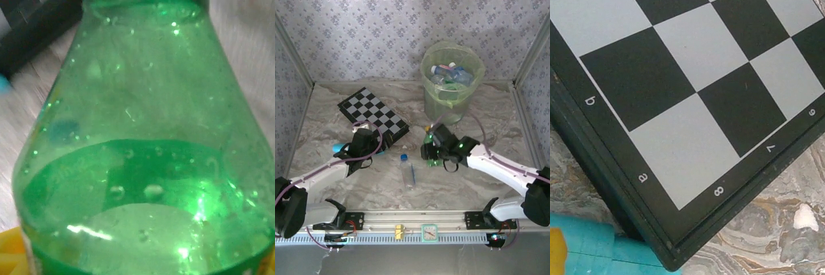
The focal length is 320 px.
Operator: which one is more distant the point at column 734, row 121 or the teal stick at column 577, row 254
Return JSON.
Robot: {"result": "point at column 734, row 121"}
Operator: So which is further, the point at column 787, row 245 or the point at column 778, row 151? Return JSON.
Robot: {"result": "point at column 787, row 245"}
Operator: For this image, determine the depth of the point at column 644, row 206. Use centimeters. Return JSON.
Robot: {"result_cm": 13.5}
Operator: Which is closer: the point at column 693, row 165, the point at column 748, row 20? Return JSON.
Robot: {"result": "point at column 693, row 165"}
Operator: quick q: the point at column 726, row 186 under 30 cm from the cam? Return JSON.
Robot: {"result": true}
